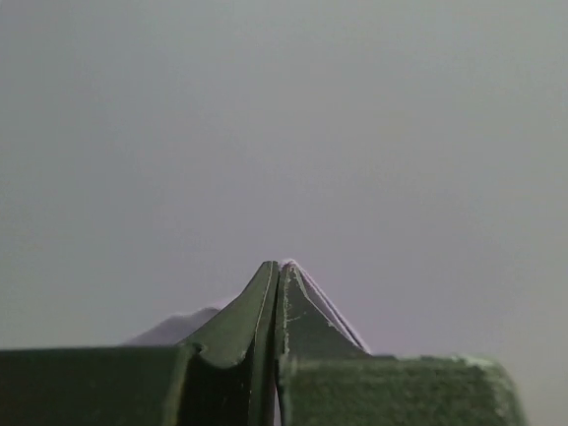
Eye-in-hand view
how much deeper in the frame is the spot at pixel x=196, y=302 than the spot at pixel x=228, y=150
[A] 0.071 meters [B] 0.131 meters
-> A
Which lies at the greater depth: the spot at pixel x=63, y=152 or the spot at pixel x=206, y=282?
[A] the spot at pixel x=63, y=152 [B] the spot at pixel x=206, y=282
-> B
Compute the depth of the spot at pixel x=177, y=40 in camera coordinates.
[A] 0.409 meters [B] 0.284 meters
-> A
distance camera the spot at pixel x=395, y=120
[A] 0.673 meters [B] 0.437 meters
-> B
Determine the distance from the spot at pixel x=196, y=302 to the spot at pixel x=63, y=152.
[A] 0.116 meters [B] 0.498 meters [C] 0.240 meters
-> C
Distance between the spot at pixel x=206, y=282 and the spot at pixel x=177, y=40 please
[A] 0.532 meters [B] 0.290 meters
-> B
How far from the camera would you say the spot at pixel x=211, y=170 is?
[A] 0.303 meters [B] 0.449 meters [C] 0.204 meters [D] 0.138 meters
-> B
